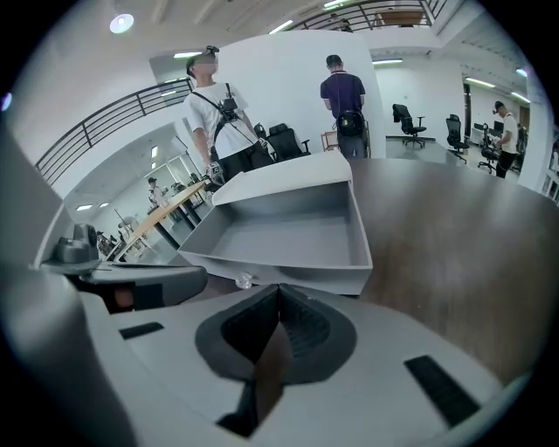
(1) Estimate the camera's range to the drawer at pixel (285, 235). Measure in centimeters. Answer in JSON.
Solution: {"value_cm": 20.2}
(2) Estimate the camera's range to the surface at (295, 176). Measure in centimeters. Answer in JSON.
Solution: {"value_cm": 19.9}
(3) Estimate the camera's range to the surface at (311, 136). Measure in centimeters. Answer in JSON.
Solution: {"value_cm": 202.2}
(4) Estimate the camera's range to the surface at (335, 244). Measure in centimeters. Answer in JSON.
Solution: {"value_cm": 15.8}
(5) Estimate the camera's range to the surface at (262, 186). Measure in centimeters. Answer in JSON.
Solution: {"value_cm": 21.6}
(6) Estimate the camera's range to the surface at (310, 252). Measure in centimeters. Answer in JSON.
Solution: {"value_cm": 16.3}
